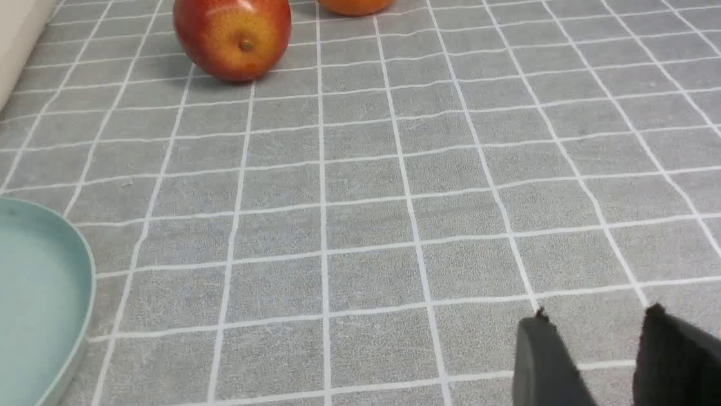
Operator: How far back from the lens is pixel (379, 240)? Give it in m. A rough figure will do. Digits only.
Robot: 0.29
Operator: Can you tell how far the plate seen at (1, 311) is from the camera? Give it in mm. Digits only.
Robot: 276
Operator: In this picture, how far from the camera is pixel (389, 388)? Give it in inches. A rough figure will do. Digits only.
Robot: 9
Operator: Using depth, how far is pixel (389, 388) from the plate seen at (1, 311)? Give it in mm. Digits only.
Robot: 187
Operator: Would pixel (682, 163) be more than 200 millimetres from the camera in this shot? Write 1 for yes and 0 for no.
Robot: 1
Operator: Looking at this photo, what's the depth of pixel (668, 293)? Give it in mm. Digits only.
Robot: 245
